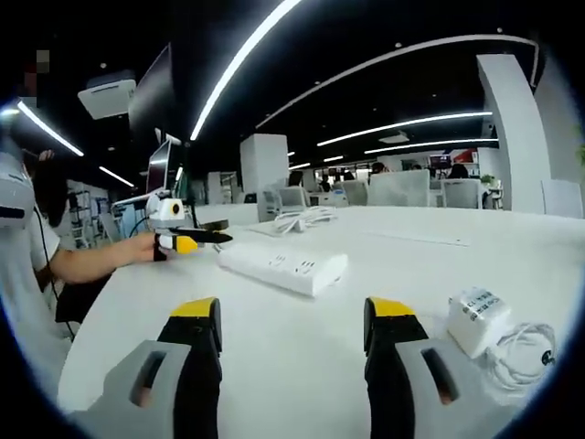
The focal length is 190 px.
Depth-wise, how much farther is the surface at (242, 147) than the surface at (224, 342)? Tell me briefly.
The surface at (242, 147) sits 511.7 centimetres further back.

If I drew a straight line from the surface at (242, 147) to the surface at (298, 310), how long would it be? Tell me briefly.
The distance is about 571.1 centimetres.

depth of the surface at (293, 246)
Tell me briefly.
Estimated at 42.9 centimetres.

